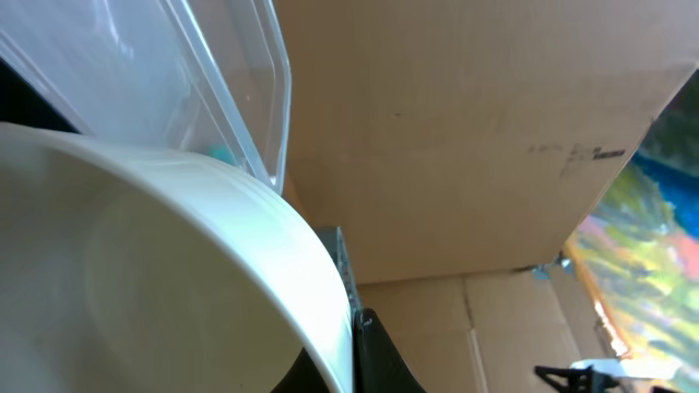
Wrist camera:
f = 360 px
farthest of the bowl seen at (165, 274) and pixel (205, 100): Pixel (205, 100).
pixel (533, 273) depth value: 125.4 cm.
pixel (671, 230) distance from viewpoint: 138.1 cm.
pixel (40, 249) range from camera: 11.1 cm.
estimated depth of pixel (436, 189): 88.3 cm.
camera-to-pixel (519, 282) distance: 124.2 cm.
